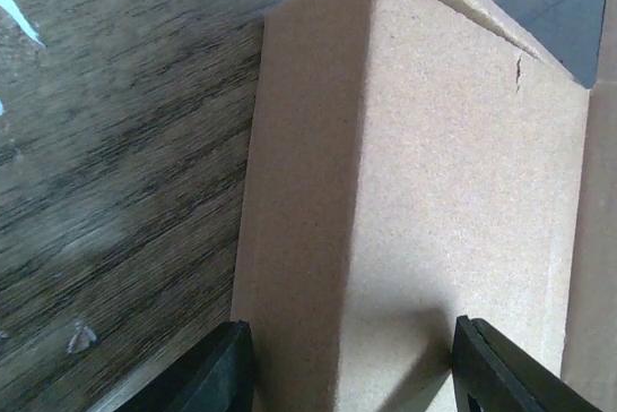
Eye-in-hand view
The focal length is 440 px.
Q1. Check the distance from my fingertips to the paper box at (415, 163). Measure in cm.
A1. 4.2 centimetres

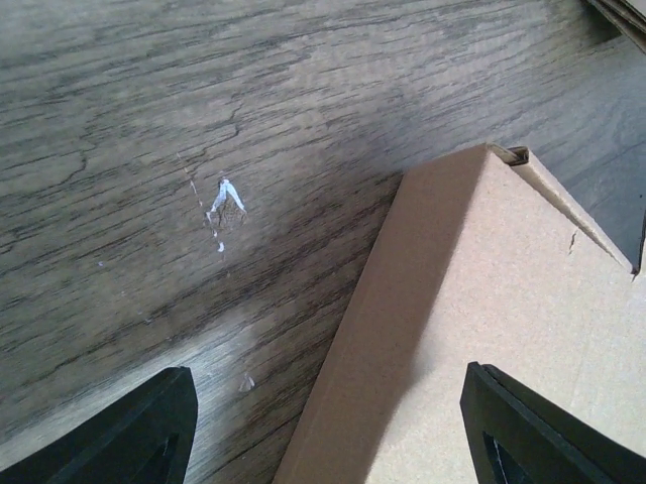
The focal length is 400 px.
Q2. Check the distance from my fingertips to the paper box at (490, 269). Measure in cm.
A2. 5.7 centimetres

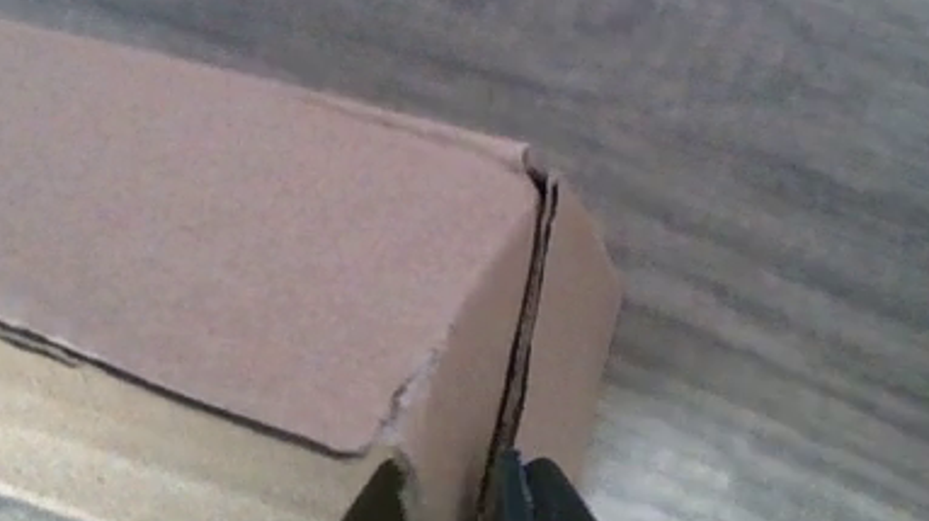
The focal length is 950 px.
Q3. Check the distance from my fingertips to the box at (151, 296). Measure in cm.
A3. 3.9 centimetres

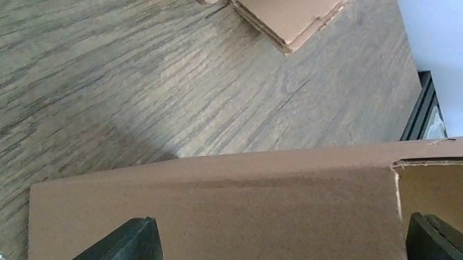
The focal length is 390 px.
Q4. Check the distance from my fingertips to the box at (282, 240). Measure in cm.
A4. 0.3 centimetres

